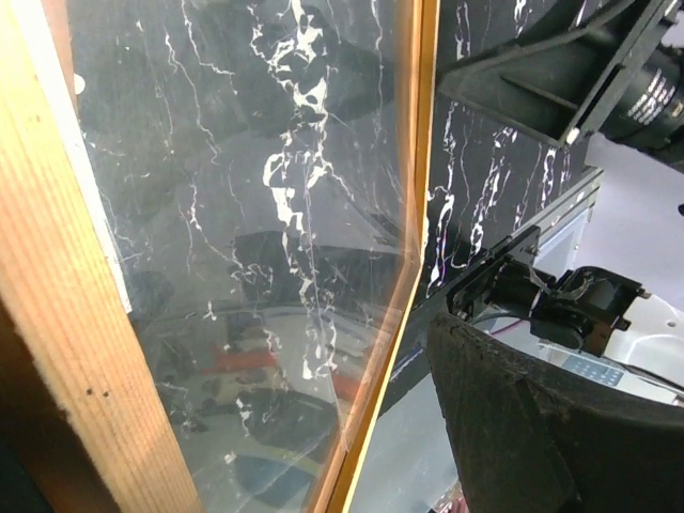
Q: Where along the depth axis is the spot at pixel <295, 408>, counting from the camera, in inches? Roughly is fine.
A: approx. 16 inches
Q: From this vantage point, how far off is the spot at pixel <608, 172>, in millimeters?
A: approx. 735 millimeters
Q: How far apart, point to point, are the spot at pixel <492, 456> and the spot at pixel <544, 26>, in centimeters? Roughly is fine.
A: approx. 33 centimeters
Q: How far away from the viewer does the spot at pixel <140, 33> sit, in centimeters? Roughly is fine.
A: approx. 20 centimeters
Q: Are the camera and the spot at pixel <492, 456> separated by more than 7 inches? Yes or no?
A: no
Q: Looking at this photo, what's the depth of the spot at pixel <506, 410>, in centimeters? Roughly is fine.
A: approx. 10 centimeters
